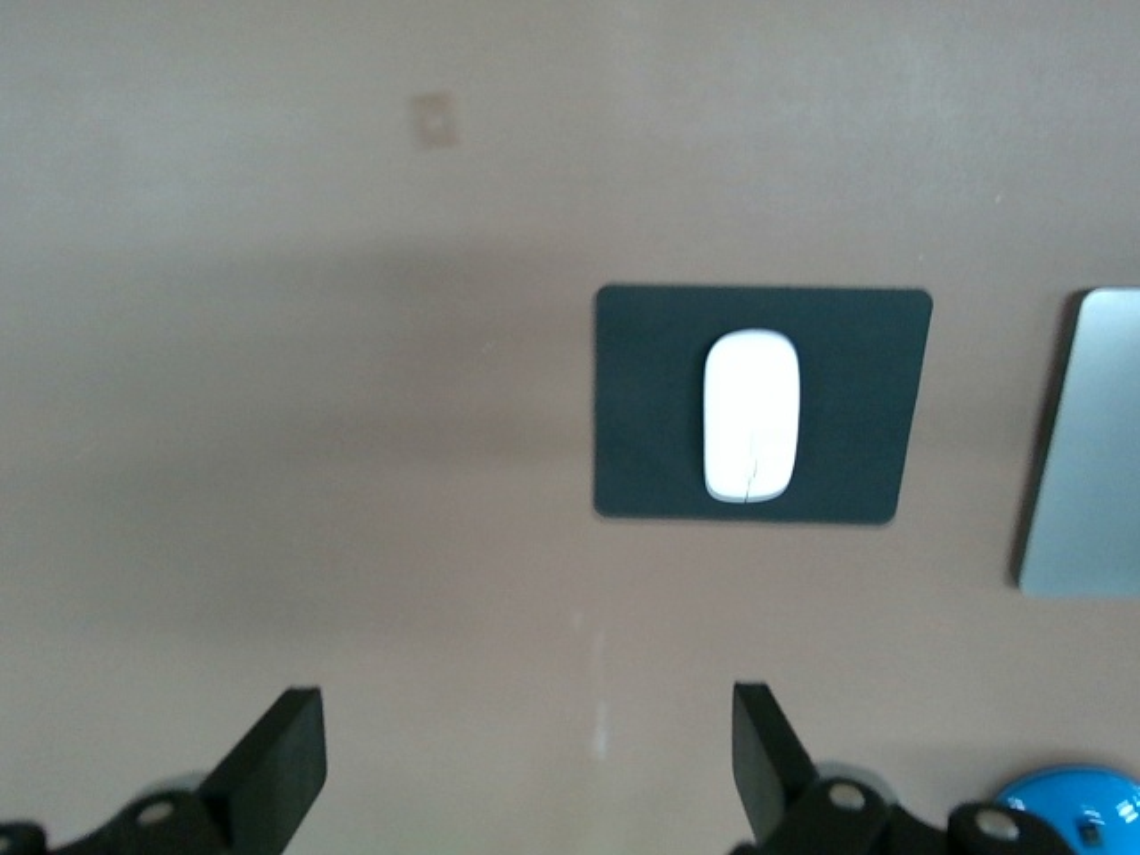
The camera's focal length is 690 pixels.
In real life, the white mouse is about 115 millimeters long.
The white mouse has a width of 60 millimeters.
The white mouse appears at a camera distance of 429 millimeters.
